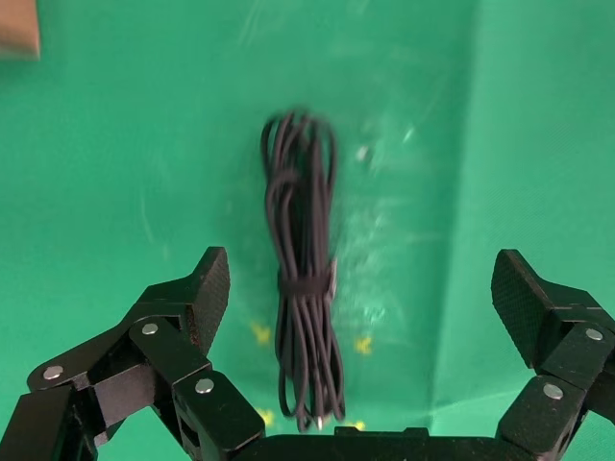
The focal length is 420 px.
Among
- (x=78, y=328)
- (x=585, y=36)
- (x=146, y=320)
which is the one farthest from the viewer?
(x=78, y=328)

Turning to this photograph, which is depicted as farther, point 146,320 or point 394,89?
point 394,89

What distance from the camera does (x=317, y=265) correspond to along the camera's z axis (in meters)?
0.227

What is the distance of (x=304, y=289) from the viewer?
22.8cm

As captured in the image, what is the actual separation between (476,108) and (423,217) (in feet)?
0.202

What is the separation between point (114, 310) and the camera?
26.5cm

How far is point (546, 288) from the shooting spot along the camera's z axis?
12.2 cm

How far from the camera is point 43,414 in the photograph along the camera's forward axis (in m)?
0.084

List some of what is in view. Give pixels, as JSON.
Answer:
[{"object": "cable", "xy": [303, 278]}]

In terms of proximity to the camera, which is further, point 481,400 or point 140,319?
point 481,400

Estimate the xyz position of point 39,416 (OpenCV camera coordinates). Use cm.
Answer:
(-5.1, 3.6, 8.4)

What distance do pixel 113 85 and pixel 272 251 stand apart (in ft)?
0.402

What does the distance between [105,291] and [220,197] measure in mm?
96

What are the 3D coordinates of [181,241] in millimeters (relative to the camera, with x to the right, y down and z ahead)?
(-72, 6, 247)

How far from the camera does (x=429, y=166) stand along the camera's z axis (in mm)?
215

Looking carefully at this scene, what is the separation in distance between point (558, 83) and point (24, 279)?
32.2 centimetres

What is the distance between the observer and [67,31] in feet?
0.751

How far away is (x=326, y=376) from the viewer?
0.245m
